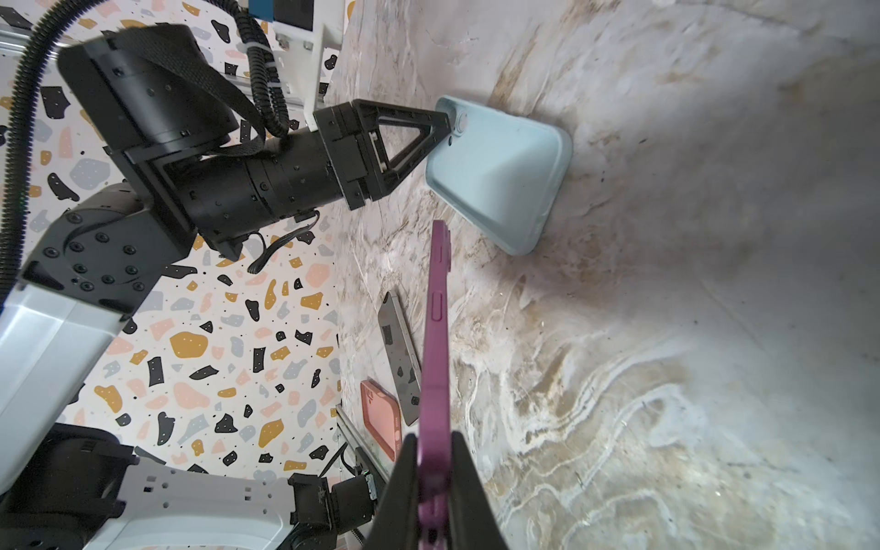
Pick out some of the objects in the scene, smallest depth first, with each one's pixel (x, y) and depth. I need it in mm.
1. gray smartphone: [403, 361]; 366 mm
2. pink phone case: [381, 415]; 466 mm

